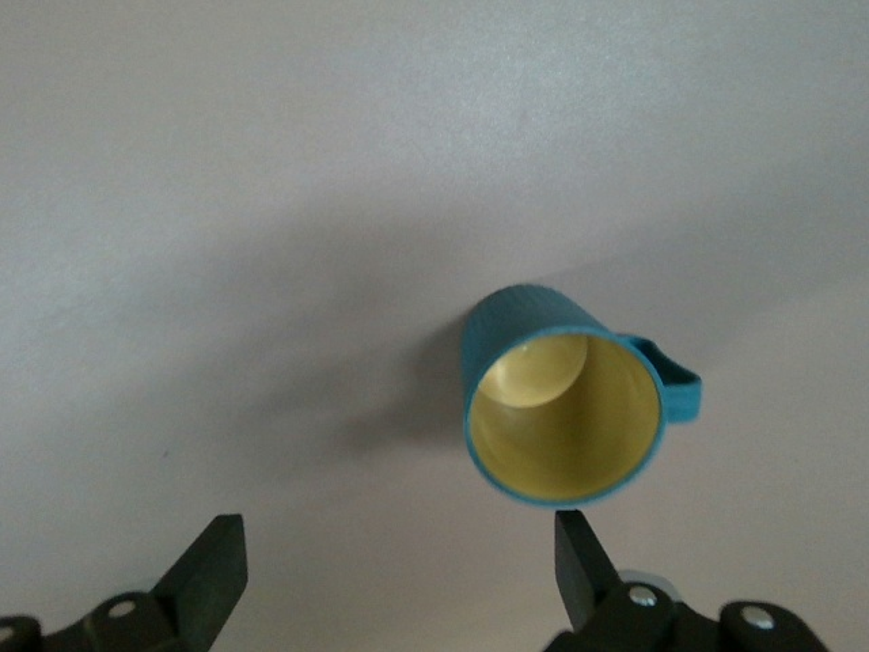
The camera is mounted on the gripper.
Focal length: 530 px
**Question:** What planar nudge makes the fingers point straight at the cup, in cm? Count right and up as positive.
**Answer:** 9.0, 0.1

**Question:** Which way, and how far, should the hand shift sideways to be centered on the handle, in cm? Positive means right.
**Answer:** 13.5

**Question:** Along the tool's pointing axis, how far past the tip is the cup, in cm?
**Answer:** 14.2

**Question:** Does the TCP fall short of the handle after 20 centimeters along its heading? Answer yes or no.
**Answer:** No

